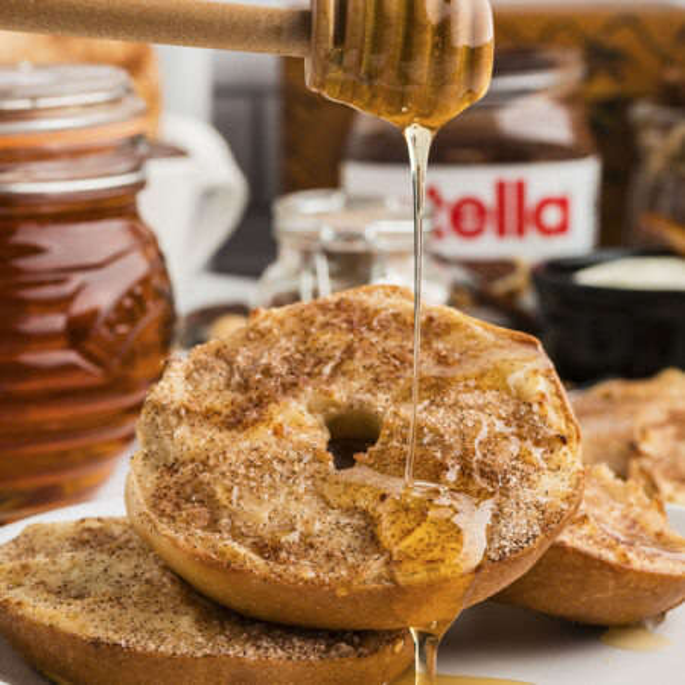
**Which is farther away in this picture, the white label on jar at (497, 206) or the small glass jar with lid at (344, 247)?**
white label on jar

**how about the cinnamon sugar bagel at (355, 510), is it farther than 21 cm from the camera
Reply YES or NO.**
YES

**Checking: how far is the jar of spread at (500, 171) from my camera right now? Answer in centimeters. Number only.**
69.5

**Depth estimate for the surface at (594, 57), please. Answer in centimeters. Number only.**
81.7

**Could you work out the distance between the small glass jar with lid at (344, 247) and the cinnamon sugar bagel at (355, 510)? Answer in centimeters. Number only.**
20.3

